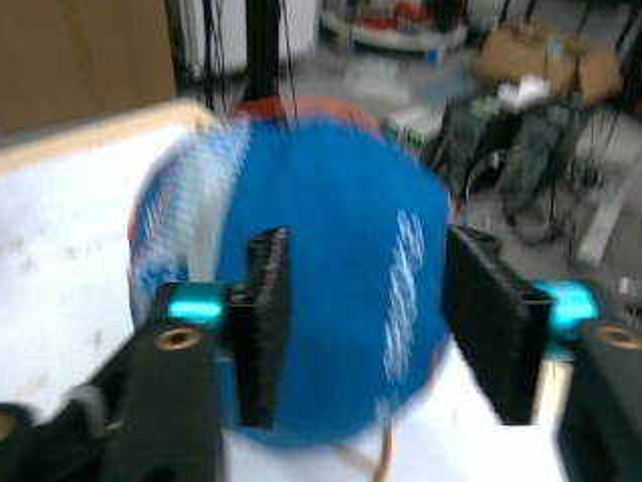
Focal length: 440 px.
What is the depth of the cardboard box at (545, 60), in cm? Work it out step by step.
True size ≈ 68.1 cm
Opposite edges: (484, 46), (620, 78)
Size in the image = √((620 − 484)² + (78 − 46)²) = 140 px
Depth = focal length × true size ÷ size in the image = 440 × 68.1 ÷ 140 = 214.0 cm
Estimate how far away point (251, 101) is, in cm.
150.6
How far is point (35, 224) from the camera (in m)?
0.477
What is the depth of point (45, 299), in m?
0.405
